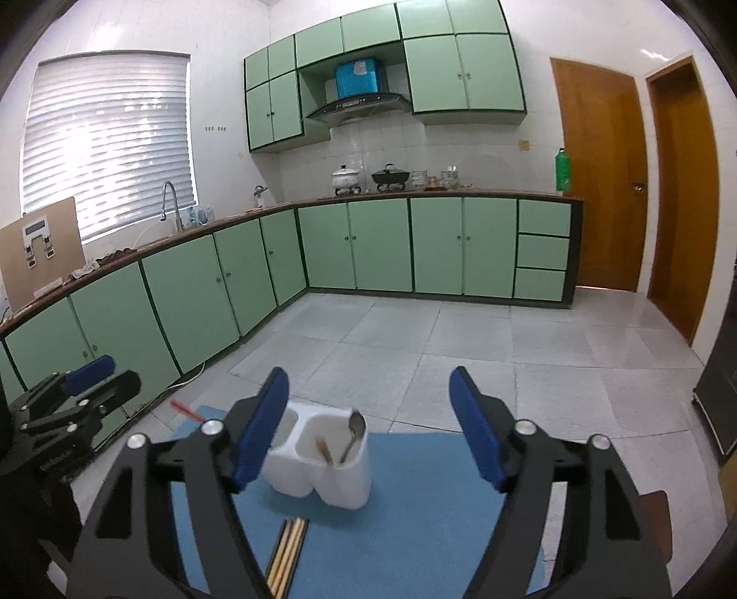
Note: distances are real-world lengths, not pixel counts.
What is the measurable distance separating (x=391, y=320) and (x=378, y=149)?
1505mm

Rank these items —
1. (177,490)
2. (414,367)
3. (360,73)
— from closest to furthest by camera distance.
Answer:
(177,490) → (414,367) → (360,73)

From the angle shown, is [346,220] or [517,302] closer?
[517,302]

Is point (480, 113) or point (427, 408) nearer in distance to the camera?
point (427, 408)

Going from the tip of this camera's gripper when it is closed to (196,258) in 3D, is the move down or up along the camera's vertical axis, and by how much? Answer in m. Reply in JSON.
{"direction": "up", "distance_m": 0.273}

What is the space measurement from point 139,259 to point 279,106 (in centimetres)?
174.2

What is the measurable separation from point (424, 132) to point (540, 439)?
2.458m

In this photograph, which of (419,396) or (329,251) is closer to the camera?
(419,396)

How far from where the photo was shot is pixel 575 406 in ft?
3.008

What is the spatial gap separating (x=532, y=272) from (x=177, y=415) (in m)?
2.272

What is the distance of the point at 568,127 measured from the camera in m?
1.508

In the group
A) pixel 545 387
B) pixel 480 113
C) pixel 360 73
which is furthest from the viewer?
pixel 360 73

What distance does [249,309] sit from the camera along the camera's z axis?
5.790 ft

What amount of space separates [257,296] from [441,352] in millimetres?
1249

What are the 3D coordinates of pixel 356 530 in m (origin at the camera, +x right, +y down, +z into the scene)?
(-0.016, 0.280, 0.260)

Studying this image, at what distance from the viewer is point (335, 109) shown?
1782mm

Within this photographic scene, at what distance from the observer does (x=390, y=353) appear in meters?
1.494

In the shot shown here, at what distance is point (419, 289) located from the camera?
6.776 feet

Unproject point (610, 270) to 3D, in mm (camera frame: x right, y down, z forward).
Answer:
(2134, -275, 1808)

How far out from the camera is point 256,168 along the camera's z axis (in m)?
2.347

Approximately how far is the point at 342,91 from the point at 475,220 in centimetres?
149.1

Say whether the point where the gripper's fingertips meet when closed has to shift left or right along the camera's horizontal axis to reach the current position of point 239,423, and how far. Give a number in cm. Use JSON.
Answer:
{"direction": "left", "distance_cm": 4.5}

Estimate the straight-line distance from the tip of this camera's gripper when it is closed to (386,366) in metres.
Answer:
1.303

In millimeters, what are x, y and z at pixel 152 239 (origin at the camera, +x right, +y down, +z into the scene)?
(-1485, -420, 1472)

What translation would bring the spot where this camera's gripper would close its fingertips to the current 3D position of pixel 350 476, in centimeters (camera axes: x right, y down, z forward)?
(-2.1, 14.5, 12.3)

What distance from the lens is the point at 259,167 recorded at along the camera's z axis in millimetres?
2367

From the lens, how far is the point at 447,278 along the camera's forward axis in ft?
6.368
